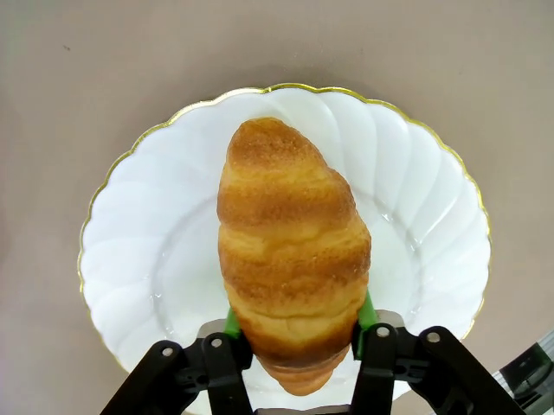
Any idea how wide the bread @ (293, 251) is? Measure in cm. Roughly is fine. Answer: 6
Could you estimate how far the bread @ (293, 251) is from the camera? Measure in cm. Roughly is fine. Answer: 10
